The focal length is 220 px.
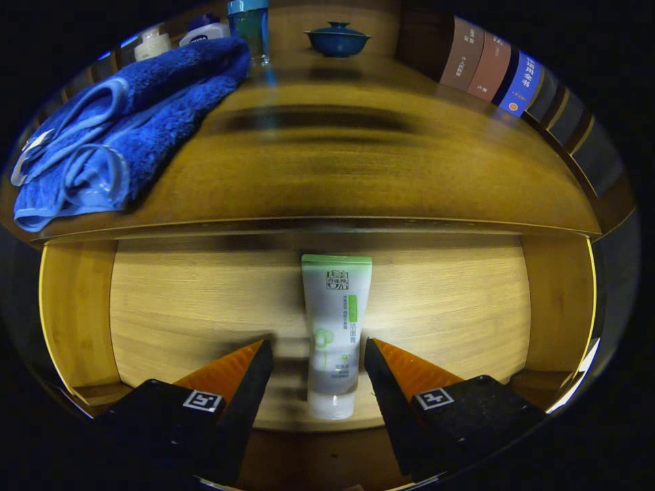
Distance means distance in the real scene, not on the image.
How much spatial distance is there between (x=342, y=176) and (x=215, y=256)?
0.443 feet

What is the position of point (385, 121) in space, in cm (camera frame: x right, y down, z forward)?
(2.9, -7.2, 9.4)

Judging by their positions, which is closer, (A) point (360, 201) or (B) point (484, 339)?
(A) point (360, 201)

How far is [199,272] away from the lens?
16.2 cm

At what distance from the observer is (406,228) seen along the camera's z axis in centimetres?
7.4

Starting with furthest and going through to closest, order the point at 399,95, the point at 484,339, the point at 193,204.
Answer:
the point at 484,339
the point at 399,95
the point at 193,204

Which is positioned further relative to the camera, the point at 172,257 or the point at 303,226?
the point at 172,257

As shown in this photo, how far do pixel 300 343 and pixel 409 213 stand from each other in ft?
0.441

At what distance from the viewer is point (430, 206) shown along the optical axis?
0.075m

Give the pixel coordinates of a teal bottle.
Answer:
(249, 24)

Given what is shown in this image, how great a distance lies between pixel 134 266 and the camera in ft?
0.520

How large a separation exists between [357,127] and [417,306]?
0.149 m

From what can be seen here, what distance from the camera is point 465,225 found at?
7.4cm

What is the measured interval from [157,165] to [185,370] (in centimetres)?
18.8

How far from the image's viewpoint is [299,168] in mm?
78

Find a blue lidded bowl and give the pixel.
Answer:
(338, 39)

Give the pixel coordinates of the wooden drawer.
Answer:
(75, 307)

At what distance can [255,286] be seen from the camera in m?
0.162

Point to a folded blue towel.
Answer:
[129, 130]

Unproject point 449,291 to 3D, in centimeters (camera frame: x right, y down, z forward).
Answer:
(10.4, 4.3, 16.5)

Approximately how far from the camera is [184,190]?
0.073m

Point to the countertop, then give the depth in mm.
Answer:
(355, 177), 77 mm
